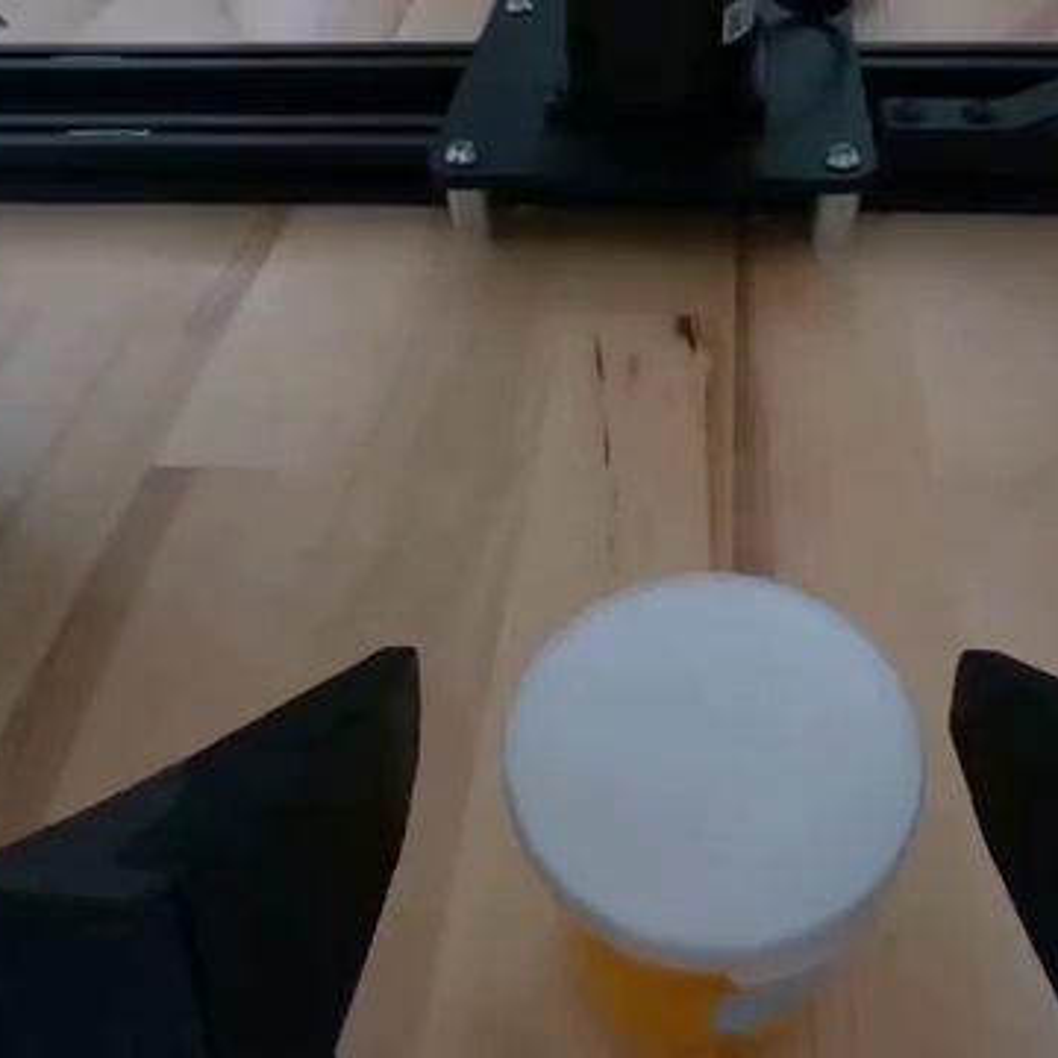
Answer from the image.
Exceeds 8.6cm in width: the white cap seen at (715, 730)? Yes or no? No
